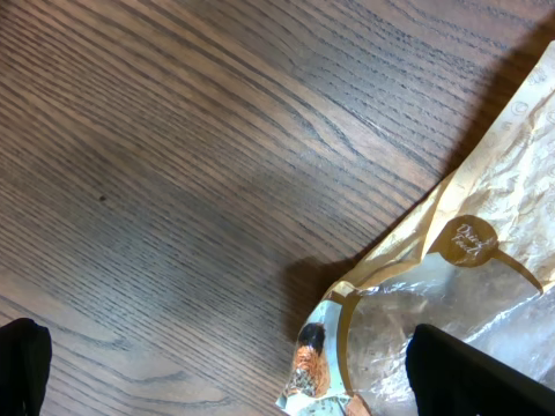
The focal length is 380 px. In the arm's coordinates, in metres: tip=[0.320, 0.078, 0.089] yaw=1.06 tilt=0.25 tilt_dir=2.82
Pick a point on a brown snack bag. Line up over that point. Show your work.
Brown snack bag: pixel (479, 270)
Spot straight below the gripper: (232, 234)
Gap right in the picture: about 0.106 m
Gap up in the picture: about -0.005 m
Picture right, in the arm's axes = (cos(yaw), sin(yaw)) = (cos(1.06), sin(1.06)) = (0.489, 0.872)
Picture up, in the arm's axes = (-sin(yaw), cos(yaw)) = (-0.872, 0.489)
Move = gap right * picture right + gap up * picture up = 0.106 * (0.489, 0.872) + (-0.005) * (-0.872, 0.489) = (0.056, 0.090) m
Goal = tip + move = (0.320, 0.078) + (0.056, 0.090) = (0.376, 0.168) m
Distance to move = sqrt(0.056^2 + 0.090^2) = 0.106 m
Lined up already (within 0.02 m)? 0.106 >= 0.02, so no
